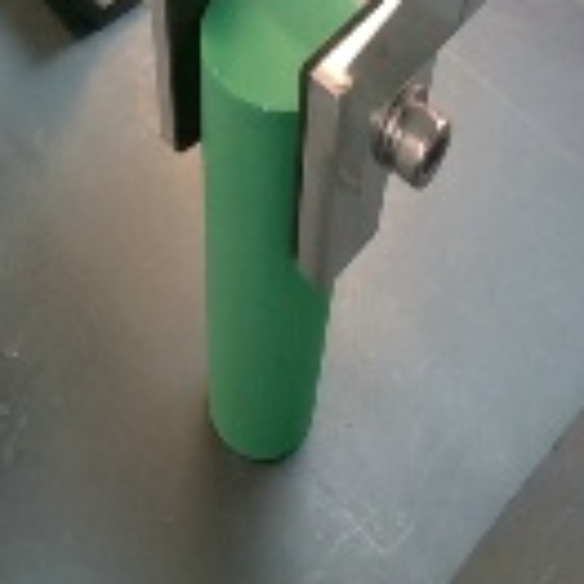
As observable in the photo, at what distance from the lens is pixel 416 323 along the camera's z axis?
0.229 meters

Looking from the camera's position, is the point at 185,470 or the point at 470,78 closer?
the point at 185,470

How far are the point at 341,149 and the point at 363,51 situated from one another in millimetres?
13

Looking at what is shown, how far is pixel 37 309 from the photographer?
218 millimetres

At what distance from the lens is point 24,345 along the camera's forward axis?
0.693 feet

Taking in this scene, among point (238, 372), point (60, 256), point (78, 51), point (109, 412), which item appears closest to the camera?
point (238, 372)

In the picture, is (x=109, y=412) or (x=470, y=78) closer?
(x=109, y=412)

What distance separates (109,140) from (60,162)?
0.062 feet

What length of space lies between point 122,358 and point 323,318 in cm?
6.9

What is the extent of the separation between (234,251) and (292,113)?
1.38 inches

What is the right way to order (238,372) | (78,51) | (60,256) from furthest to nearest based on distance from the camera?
(78,51)
(60,256)
(238,372)

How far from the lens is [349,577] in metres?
0.190

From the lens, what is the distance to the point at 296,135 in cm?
13.3

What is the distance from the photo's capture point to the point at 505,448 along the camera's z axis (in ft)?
0.696

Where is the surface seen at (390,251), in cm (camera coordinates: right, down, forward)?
(3.3, -1.0, 24.1)

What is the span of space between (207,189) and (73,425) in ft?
0.266

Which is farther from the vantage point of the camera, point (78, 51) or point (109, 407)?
point (78, 51)

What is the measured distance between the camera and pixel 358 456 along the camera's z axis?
20.6 centimetres

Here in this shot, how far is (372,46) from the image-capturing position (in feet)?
0.381

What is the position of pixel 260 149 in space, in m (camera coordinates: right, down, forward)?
(-0.006, -0.021, 0.135)

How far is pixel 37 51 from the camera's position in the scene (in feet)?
0.889

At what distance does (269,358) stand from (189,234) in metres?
0.072

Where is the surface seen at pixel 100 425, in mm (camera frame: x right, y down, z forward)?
(-57, 30, 202)
